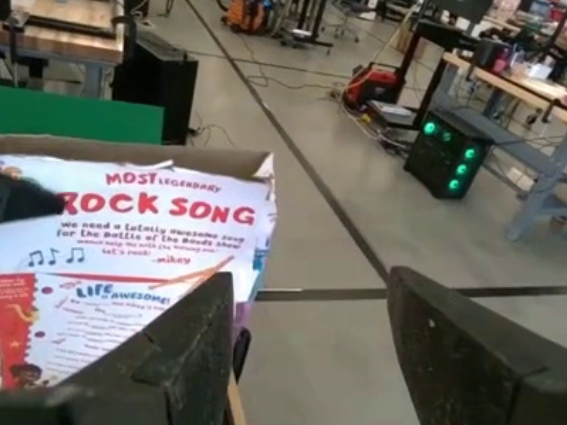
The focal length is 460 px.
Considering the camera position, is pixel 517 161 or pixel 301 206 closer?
pixel 301 206

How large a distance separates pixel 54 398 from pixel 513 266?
10.462 feet

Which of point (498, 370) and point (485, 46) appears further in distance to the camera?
point (485, 46)

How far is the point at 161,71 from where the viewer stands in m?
2.713

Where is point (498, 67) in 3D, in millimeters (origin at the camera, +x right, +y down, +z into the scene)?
(1565, -1059, 3448)

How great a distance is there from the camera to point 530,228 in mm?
3400

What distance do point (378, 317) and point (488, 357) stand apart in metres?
2.134

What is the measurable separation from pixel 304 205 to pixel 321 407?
4.729 ft

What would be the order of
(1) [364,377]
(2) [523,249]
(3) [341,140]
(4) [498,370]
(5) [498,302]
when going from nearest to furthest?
(4) [498,370], (1) [364,377], (5) [498,302], (2) [523,249], (3) [341,140]

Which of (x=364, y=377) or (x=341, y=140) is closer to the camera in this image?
(x=364, y=377)

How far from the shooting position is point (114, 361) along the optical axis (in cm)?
6.3

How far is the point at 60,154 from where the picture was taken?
30.5 cm

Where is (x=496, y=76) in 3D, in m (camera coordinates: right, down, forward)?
(1.492, -0.957, 3.310)

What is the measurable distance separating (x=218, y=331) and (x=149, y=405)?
1.26 inches

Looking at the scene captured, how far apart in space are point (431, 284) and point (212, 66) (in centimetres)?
509.3

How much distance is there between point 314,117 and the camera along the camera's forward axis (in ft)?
14.383

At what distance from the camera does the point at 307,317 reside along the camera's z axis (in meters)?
1.979

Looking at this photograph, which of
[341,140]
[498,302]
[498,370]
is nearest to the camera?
[498,370]

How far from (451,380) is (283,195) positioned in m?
2.812

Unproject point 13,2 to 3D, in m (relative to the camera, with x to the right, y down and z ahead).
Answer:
(-1.040, -0.809, 1.719)

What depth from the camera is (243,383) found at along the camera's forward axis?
62.71 inches

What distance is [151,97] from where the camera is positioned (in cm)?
280.4

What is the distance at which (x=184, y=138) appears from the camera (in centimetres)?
305.0
